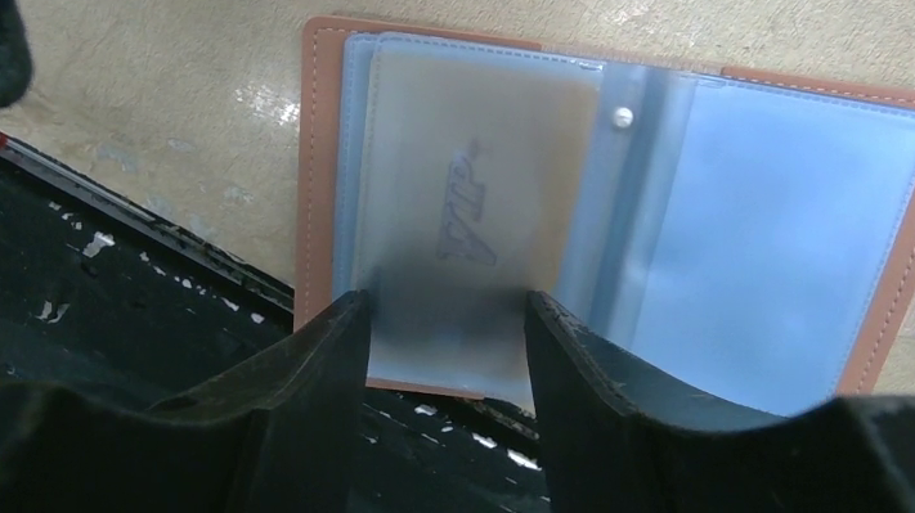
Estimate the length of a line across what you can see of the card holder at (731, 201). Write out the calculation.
Physical size ≈ 15.4 cm
Opposite edges: (335, 198), (910, 273)
Size in pixels = √((910 - 335)² + (273 - 198)²) = 580 px
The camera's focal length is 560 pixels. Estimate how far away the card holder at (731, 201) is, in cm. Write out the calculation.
Depth = focal length · physical size / size in pixels = 560 · 15.4 / 580 = 14.9 cm
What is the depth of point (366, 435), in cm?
17.6
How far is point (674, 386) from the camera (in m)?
0.08
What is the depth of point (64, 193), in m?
0.16
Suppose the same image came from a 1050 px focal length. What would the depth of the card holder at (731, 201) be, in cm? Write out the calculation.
Depth = focal length · physical size / size in pixels = 1050 · 15.4 / 580 = 27.9 cm
